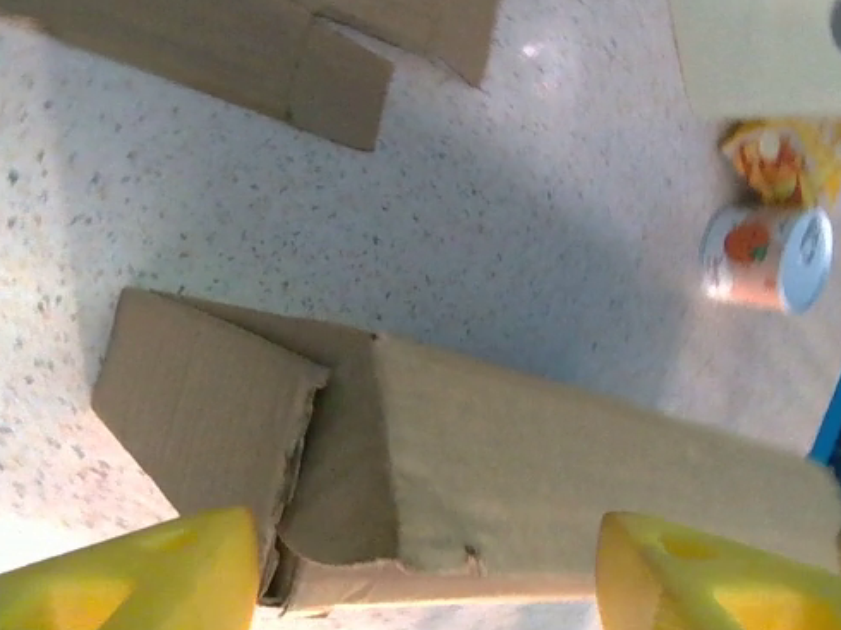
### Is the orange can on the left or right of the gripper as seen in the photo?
Right

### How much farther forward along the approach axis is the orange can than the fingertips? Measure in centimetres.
Around 36.3 centimeters

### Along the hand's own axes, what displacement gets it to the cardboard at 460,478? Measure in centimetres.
0.7 centimeters to the right / 2.1 centimeters down / 3.7 centimeters forward

